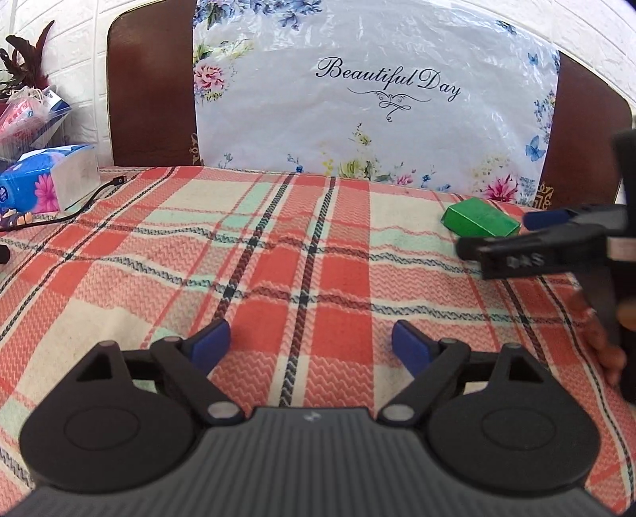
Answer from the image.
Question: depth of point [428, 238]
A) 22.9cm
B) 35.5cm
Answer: A

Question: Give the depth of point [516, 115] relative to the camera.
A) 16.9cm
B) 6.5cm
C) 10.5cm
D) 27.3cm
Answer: D

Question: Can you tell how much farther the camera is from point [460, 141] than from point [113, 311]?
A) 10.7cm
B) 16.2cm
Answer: B

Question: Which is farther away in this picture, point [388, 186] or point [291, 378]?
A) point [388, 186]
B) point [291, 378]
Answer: A

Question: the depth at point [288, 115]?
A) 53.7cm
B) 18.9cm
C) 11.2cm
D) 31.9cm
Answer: D

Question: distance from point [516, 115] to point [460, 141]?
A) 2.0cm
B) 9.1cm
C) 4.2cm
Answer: B

